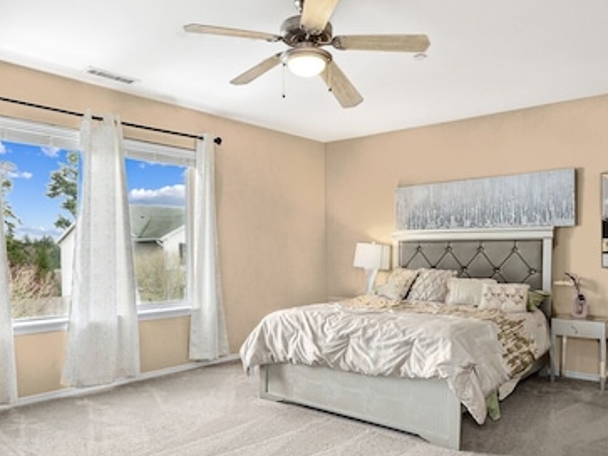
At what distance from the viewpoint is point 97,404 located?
4114mm

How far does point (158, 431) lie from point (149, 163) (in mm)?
2690

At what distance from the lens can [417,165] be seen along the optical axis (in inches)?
234

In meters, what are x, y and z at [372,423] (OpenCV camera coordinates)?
(0.48, 1.35, 3.49)

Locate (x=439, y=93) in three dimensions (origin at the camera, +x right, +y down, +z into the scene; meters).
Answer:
(1.24, -1.21, 4.70)

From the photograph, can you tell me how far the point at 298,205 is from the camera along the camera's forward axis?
6.49 meters

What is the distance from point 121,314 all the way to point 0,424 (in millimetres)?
1224

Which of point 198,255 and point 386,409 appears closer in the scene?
point 386,409

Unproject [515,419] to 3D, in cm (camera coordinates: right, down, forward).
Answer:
(150, 136, 350)

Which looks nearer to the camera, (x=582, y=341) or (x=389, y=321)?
(x=389, y=321)

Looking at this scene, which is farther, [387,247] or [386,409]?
[387,247]

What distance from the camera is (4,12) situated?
3.35m

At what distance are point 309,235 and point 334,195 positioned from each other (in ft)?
2.07

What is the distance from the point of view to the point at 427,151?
587 centimetres

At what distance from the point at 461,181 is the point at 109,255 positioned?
11.7 feet

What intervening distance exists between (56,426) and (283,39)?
2.98 metres

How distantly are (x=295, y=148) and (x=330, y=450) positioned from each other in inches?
162

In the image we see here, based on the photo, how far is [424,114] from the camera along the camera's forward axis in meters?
5.48

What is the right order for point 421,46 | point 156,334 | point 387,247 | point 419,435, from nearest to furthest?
1. point 421,46
2. point 419,435
3. point 156,334
4. point 387,247

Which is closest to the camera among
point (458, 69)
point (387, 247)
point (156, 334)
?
point (458, 69)

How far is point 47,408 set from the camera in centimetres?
406

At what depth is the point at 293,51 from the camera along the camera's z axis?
2.83 meters

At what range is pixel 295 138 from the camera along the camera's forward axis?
6497 mm
